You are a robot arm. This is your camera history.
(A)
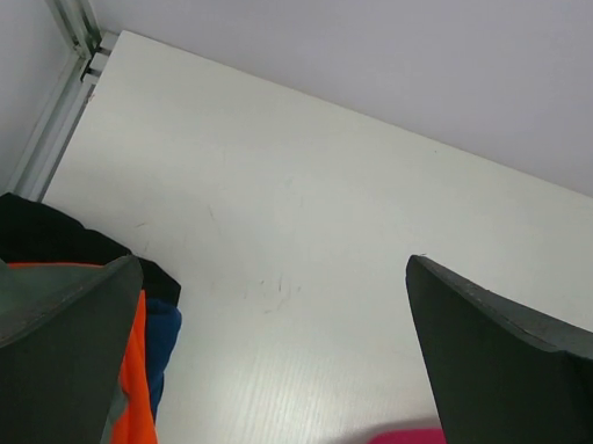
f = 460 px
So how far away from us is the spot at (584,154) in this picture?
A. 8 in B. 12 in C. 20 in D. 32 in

C

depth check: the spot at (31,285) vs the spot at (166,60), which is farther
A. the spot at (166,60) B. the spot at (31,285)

A

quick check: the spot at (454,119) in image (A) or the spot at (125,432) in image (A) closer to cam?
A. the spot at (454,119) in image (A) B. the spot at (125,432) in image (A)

B

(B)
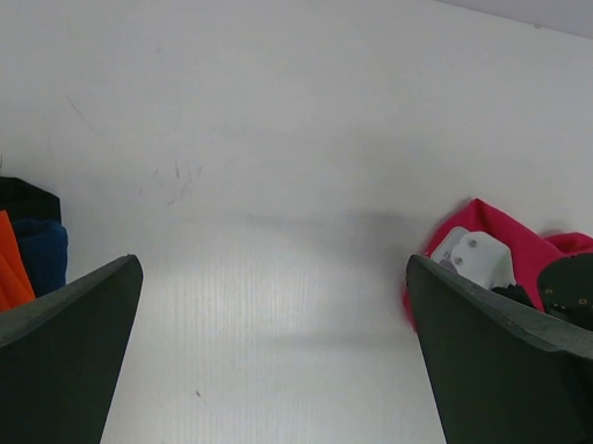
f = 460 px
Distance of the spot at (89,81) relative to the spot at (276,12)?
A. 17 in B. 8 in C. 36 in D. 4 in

B

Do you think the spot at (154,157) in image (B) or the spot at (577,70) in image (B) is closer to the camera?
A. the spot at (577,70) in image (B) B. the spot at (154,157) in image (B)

B

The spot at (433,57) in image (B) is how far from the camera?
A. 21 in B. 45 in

A

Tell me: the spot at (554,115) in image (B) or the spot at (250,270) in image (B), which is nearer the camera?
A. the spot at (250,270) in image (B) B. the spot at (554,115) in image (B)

A

